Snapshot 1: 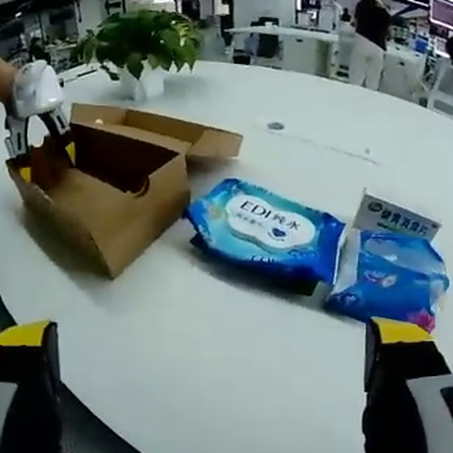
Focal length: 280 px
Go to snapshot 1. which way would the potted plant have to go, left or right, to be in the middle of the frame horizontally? right
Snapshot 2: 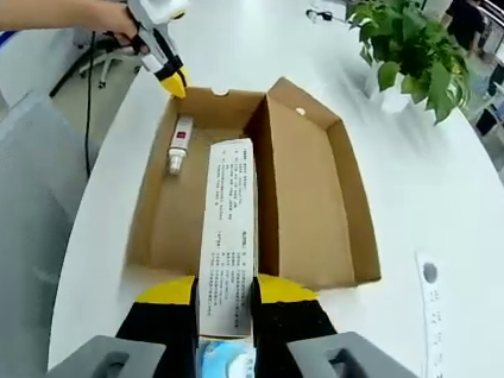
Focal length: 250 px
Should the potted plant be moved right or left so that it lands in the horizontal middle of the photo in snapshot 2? left
